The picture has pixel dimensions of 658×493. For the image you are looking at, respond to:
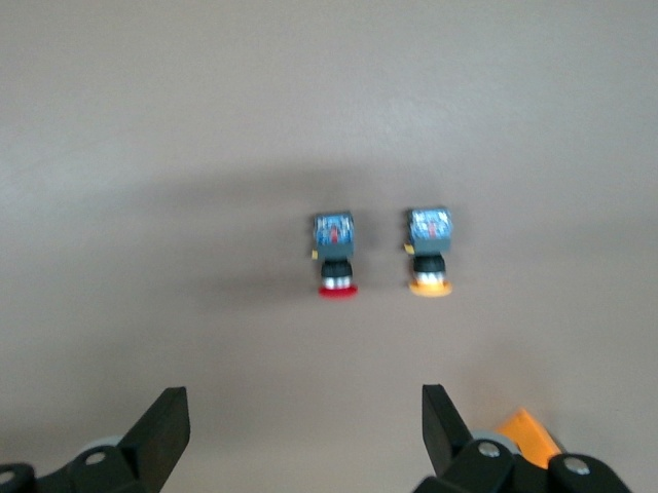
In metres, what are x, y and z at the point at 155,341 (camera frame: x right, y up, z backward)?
(-0.184, -0.098, -0.415)

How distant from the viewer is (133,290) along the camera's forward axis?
1.320 feet

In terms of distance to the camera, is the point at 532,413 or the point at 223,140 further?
the point at 532,413

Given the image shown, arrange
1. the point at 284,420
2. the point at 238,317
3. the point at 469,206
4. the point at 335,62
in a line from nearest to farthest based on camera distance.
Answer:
the point at 335,62
the point at 469,206
the point at 238,317
the point at 284,420

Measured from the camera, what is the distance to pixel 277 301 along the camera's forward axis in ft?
1.31

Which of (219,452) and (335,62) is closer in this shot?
(335,62)

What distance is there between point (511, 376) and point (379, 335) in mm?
145

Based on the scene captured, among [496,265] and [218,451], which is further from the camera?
[218,451]

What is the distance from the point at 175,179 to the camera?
1.228 ft

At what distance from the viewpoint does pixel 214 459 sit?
0.45 m

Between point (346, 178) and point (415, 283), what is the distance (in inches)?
4.68

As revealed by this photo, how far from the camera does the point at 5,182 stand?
38.0 centimetres

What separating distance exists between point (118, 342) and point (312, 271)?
0.22 metres

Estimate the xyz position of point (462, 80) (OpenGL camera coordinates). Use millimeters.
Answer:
(114, 146, -345)

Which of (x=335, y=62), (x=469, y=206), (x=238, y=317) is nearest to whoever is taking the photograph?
(x=335, y=62)

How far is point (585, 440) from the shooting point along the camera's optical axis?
42.7cm

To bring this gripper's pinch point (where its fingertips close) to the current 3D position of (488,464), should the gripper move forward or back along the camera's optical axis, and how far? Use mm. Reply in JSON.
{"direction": "back", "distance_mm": 66}

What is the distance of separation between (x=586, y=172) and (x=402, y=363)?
0.25m

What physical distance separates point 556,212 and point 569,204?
0.50 inches

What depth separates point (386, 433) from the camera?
17.05 inches

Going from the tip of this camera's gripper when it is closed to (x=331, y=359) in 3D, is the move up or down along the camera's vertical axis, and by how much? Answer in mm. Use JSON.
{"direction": "down", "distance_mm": 57}

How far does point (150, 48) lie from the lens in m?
0.35

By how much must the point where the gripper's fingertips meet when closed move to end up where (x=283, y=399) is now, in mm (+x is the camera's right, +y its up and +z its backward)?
(-41, -103, -263)

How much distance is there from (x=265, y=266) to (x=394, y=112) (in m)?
0.19

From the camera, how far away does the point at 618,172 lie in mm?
360

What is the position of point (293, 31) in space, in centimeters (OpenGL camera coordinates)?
(-3.3, 18.7, -34.0)

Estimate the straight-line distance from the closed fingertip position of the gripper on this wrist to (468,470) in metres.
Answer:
0.08
